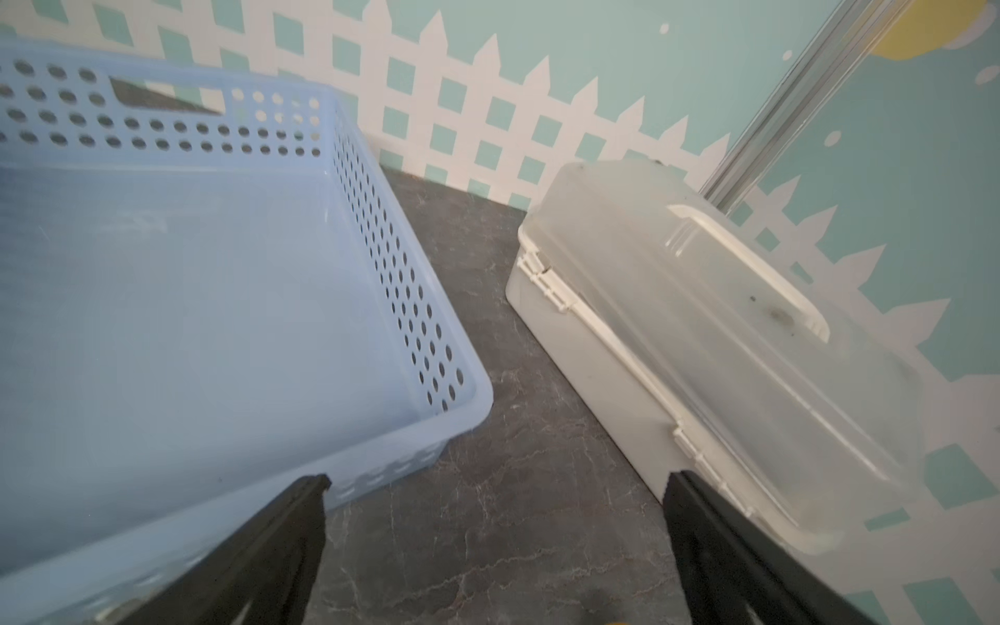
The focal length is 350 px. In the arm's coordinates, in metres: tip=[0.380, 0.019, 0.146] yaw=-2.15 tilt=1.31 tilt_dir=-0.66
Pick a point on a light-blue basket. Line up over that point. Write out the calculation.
Light-blue basket: pixel (234, 341)
Spot straight below the gripper: (423, 601)
Gap right in the image ≈ -0.145 m
Gap up in the image ≈ 0.117 m
Image right, in the arm's axes = (cos(yaw), sin(yaw)) = (cos(-2.15), sin(-2.15)) = (-0.547, -0.837)
Image up, in the arm's axes = (-sin(yaw), cos(yaw)) = (0.837, -0.547)
Move = gap right × image right + gap up × image up = -0.145 × (-0.547, -0.837) + 0.117 × (0.837, -0.547) = (0.177, 0.057) m
Target = tip + move = (0.380, 0.019) + (0.177, 0.057) = (0.557, 0.076) m
Distance to move = √(0.177² + 0.057²) = 0.186 m
Already lined up (within 0.02 m)? 0.186 ≥ 0.02, so no
